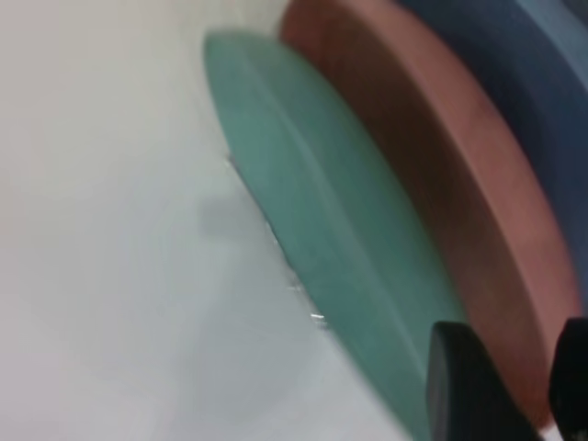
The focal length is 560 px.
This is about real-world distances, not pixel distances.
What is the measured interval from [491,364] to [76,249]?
285 millimetres

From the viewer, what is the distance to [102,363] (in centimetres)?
35.5

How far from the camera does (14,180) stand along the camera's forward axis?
1.059ft

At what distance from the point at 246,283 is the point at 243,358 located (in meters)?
0.05

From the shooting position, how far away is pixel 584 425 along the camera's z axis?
116mm

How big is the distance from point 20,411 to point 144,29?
0.24 meters

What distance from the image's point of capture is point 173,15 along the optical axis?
0.32 m

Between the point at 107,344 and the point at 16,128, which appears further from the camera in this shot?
the point at 107,344

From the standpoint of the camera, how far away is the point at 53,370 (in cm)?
35.1

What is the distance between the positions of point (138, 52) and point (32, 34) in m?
0.06

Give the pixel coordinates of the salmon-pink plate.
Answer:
(442, 183)

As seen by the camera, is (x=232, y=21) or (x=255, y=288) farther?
(x=255, y=288)

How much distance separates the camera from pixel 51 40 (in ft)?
1.02

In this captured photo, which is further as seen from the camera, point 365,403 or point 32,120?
point 365,403

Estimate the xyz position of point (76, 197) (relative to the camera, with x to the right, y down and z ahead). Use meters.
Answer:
(-0.125, -0.016, 0.331)

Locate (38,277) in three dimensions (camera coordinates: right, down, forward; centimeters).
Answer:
(-15.0, 3.1, 33.7)

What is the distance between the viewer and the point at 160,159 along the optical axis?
0.33m

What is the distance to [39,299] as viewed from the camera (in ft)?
1.11
